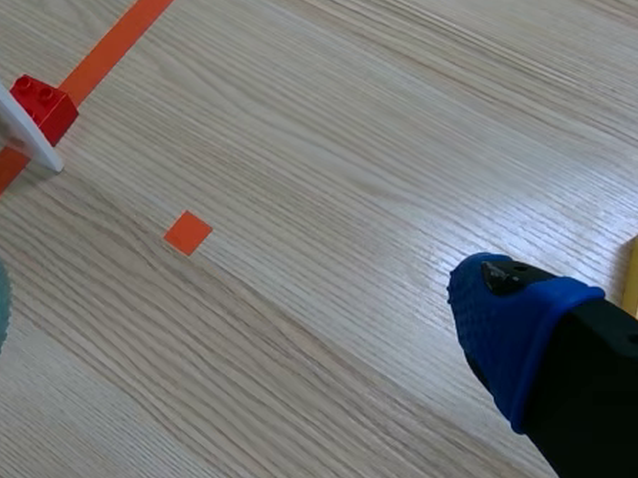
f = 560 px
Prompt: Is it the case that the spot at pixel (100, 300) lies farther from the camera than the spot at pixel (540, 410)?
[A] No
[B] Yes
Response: [B] Yes

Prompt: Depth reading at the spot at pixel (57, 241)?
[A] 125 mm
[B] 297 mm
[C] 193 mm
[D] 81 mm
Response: [B] 297 mm

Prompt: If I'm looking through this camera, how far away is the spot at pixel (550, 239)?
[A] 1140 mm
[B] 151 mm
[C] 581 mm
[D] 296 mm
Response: [D] 296 mm

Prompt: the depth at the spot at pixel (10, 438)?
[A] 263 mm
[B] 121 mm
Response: [A] 263 mm

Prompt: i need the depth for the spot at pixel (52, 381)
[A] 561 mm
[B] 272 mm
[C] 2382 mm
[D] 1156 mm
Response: [B] 272 mm

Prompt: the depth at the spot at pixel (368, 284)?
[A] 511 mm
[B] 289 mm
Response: [B] 289 mm

